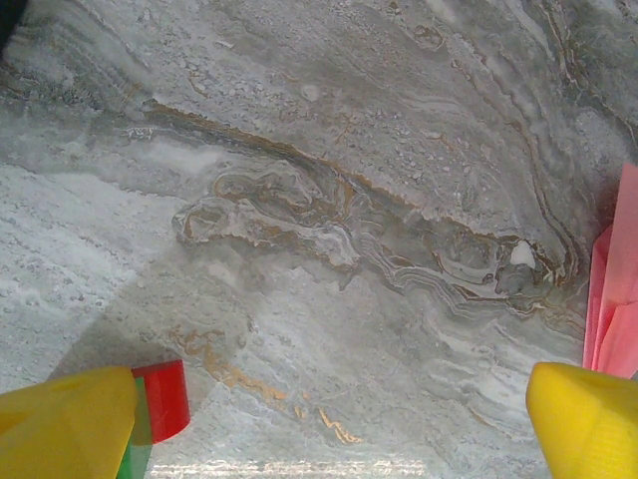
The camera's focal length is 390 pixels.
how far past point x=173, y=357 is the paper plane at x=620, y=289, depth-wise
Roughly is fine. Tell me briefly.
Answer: Roughly 4 in farther from the camera.
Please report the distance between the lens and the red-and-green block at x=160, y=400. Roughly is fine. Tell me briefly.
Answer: The depth is 7 in.
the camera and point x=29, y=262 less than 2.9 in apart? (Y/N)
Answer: N
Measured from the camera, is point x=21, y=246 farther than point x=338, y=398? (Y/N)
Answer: N
